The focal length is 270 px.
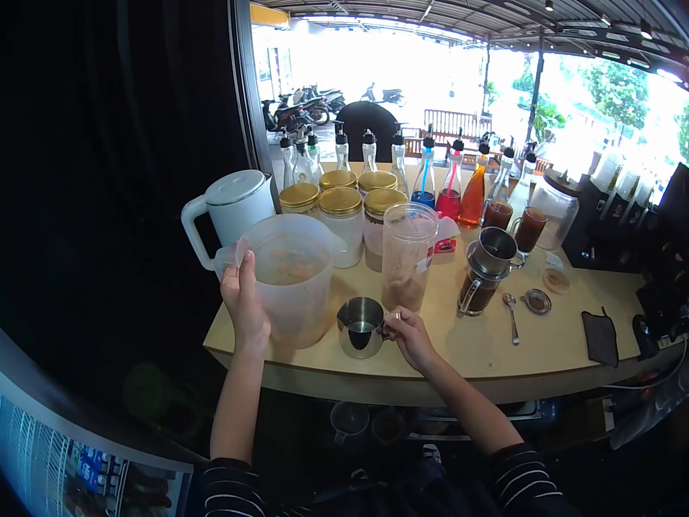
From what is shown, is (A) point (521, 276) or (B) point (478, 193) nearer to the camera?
(A) point (521, 276)

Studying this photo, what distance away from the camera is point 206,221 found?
48.5cm

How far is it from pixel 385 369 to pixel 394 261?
0.197 meters

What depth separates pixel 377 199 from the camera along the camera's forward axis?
1.747ft

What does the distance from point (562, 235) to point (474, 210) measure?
31.0 cm

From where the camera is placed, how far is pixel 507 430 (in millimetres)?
275

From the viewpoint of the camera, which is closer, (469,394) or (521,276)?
(469,394)

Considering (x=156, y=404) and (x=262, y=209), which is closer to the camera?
(x=262, y=209)

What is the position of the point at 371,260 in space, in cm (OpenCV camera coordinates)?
(6.4, 0.5, 62.3)

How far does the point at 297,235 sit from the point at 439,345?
1.082 feet

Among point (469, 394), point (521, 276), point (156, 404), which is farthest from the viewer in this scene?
point (156, 404)

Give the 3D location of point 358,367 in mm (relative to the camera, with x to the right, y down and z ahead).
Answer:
(25, 197, 453)

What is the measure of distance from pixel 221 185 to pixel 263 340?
33.6 cm

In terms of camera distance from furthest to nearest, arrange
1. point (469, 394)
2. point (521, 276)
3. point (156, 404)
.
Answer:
point (156, 404), point (521, 276), point (469, 394)

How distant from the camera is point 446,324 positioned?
49.1 cm

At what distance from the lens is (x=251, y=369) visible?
299 millimetres

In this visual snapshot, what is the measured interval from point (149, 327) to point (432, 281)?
3.689 ft

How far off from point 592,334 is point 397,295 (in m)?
0.515

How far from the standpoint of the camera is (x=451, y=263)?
603 millimetres

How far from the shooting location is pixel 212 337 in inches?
19.30

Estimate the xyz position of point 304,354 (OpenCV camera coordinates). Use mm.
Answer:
(-77, 178, 468)

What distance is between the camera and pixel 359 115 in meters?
1.132

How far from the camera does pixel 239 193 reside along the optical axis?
1.533 ft
